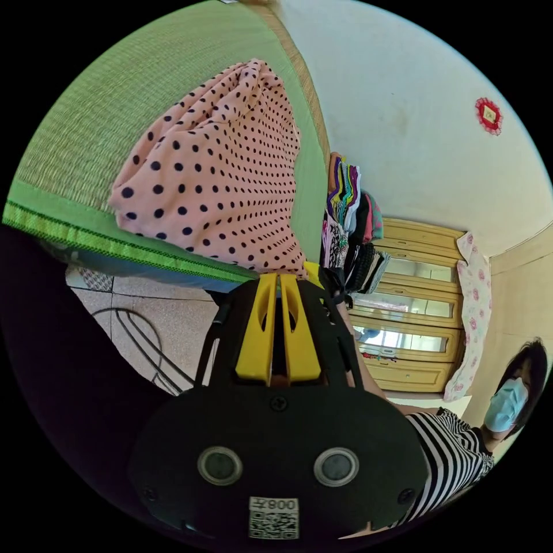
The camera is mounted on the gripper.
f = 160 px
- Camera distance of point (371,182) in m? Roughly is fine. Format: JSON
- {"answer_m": 1.5}
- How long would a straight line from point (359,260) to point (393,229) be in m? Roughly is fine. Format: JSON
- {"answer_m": 1.0}
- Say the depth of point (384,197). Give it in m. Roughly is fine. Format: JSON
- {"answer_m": 1.6}
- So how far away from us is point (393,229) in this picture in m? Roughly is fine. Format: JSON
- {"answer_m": 1.9}
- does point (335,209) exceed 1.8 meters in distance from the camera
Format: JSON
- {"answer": false}
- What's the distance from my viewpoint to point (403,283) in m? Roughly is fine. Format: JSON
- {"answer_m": 1.8}
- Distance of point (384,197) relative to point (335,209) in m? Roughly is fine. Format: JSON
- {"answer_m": 1.0}
